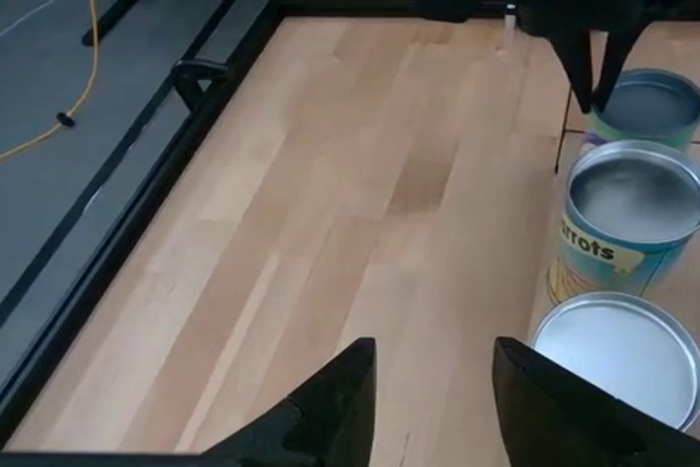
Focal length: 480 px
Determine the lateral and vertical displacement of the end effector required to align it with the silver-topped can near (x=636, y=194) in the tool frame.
11.7 centimeters right and 0.9 centimeters up

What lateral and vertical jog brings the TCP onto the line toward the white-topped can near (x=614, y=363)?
8.5 centimeters right and 5.0 centimeters down

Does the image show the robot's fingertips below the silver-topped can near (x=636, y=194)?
yes

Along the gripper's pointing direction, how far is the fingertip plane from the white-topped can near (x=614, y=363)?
8.0 centimeters

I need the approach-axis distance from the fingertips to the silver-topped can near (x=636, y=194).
14.8 centimeters

